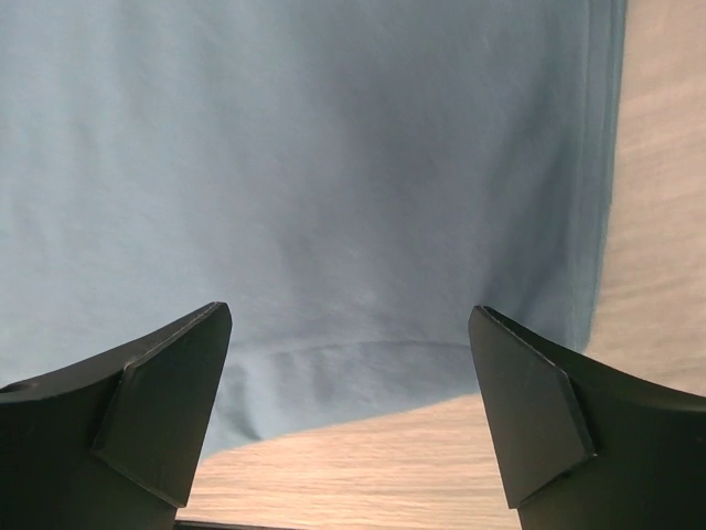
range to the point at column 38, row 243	10.3 inches
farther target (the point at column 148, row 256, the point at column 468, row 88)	the point at column 148, row 256
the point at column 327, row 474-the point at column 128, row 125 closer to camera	the point at column 128, row 125
